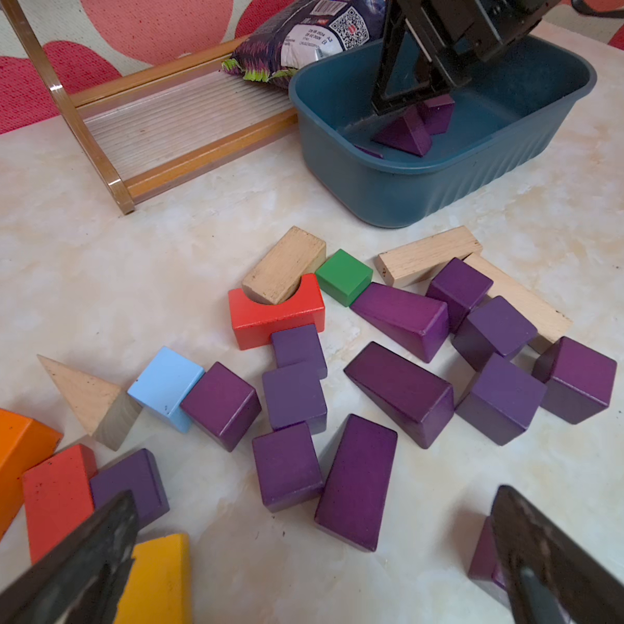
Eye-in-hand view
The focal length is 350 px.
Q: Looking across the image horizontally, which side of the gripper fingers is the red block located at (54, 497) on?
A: Left.
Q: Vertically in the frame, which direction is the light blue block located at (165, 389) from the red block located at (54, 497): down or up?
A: Up.
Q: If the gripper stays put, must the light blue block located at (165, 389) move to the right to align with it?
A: Yes.
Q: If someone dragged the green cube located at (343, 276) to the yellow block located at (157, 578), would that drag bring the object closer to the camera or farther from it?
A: Closer.
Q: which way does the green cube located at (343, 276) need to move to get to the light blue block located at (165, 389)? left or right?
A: Left.
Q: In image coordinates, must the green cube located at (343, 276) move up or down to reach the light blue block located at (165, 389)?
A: Down.
